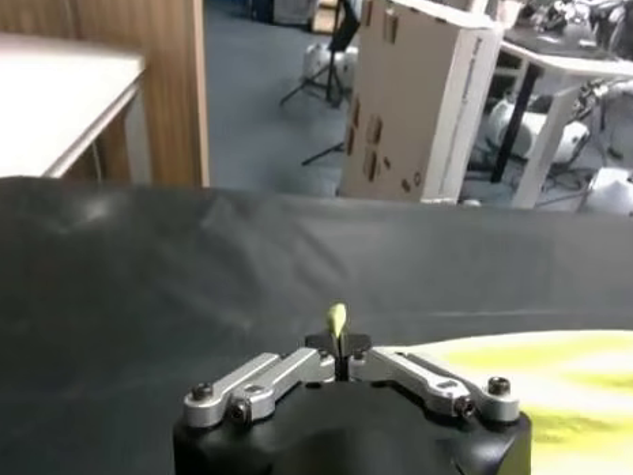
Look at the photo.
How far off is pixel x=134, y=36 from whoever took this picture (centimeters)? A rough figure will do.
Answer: about 90 cm
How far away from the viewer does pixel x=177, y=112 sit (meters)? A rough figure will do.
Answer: about 0.89 m
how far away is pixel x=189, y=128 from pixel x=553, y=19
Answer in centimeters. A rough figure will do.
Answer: about 222 cm
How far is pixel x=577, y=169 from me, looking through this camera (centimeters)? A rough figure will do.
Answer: about 268 cm
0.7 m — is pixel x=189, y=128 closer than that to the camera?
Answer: nope
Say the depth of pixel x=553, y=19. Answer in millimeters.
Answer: about 2272 mm
